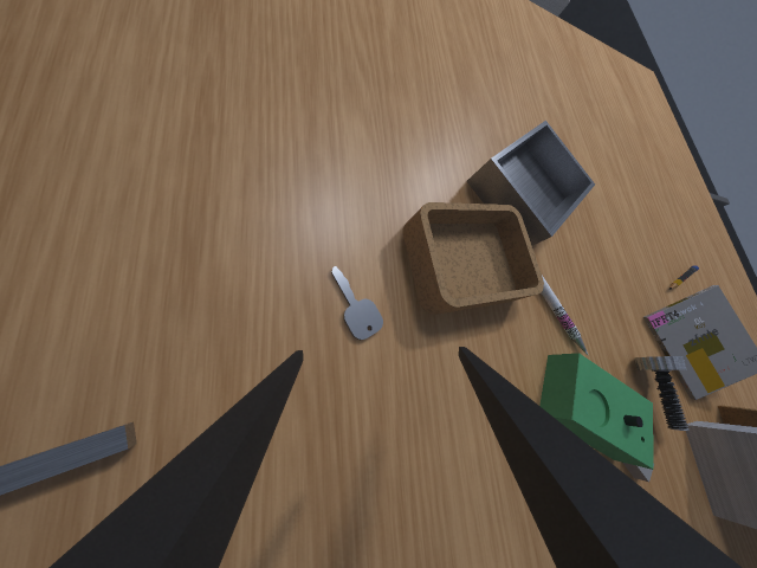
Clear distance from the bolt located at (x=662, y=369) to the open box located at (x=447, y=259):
16 cm
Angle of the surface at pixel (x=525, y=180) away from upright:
90 degrees
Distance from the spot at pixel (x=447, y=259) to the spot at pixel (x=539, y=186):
18 cm
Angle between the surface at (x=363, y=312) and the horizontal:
0 degrees
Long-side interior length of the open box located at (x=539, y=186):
12 cm
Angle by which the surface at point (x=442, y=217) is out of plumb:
1 degree
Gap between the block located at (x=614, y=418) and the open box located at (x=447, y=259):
6 cm
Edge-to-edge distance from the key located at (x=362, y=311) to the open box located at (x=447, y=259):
4 cm
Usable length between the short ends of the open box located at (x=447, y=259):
10 cm
